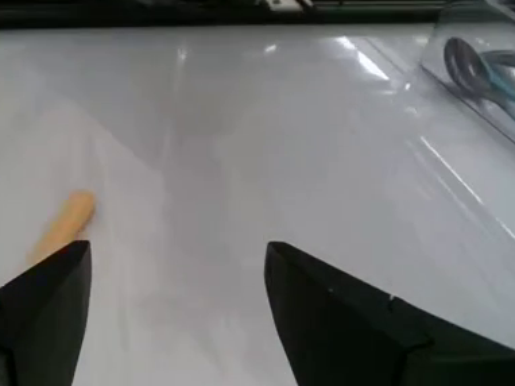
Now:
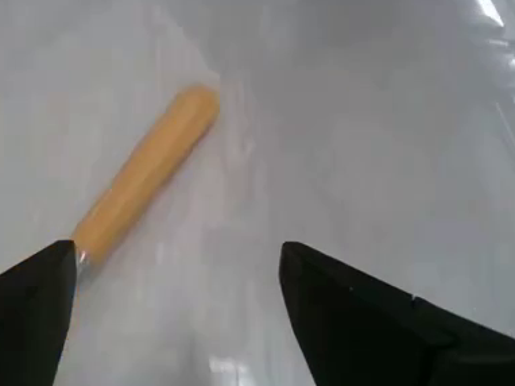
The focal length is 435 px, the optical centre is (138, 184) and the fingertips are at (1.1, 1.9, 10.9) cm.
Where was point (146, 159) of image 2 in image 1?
[51, 242]
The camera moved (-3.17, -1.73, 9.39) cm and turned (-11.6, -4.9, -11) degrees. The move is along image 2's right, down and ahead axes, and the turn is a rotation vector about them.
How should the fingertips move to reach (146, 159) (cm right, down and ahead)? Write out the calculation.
Same point in image 1: (51, 242)
Lens distortion: small
Without the rotation = (51, 242) rotated by (11.6, 4.9, 11) degrees = (88, 140)
Shift in x = 88 - 146 = -58 px
Pixels from centre = 88 - 138 = -50 px
Depth = (focal length * move right - pixels from centre * move ahead) / shift = (435 * (-3.17) - (-50) * 9.39) / (-58) = (-1378.95 - (-469.5)) / (-58) = -909.45 / (-58) = 15.7 cm
Right of the camera = (x - centre x) * depth / focal length = (146 - 138) * 15.7 / 435 = 0.3 cm
Down from the camera = (y - centre y) * depth / focal length = (159 - 184) * 15.7 / 435 = -0.9 cm
Offset = (right, down, depth) - fingertips = (0.3, -0.9, 15.7) - (1.1, 1.9, 10.9) = (-0.8, -2.8, 4.8) cm
Between the fingers? no
